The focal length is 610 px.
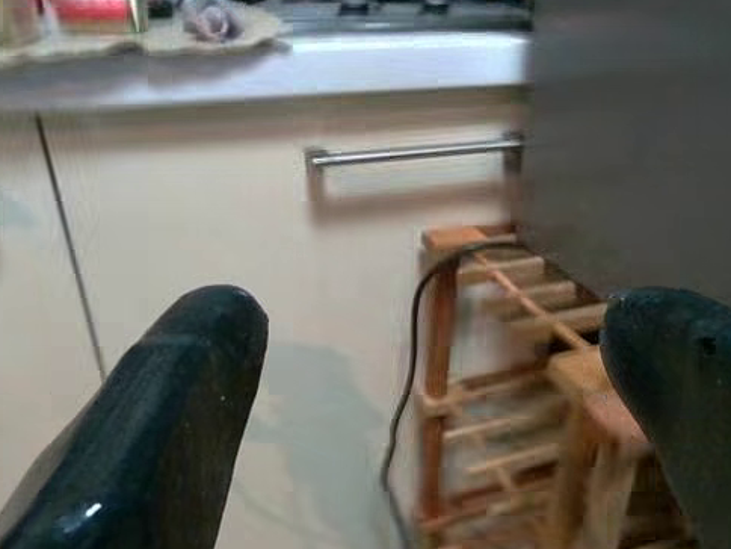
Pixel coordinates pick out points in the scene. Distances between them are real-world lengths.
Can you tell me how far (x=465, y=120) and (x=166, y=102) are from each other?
24.0 cm

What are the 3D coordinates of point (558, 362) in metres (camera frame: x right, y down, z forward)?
(0.126, 0.057, 0.397)

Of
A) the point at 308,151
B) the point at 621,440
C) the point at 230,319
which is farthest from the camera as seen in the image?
the point at 308,151

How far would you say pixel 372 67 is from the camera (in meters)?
0.460

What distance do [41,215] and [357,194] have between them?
24.7cm

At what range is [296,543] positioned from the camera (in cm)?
70.5

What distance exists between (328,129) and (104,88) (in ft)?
0.544

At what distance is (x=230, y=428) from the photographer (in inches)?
3.38

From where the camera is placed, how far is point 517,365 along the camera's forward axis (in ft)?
2.115

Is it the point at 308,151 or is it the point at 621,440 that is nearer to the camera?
the point at 621,440

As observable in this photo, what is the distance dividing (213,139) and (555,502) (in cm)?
36.7

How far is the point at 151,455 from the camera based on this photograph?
0.061 m

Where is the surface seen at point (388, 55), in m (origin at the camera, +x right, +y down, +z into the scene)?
(0.018, -0.166, 0.459)

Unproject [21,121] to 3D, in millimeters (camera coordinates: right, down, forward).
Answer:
(-244, -109, 440)

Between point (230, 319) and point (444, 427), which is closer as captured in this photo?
point (230, 319)

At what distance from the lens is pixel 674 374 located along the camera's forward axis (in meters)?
0.083

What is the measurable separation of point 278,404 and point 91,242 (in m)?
0.231

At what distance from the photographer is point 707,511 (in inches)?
3.08

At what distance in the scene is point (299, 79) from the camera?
1.482ft

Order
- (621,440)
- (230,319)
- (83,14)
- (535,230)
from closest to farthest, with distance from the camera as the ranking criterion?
(230,319) < (621,440) < (83,14) < (535,230)

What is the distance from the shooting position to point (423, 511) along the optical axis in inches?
27.56

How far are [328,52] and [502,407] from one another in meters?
0.411

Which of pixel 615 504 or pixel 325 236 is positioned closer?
pixel 615 504
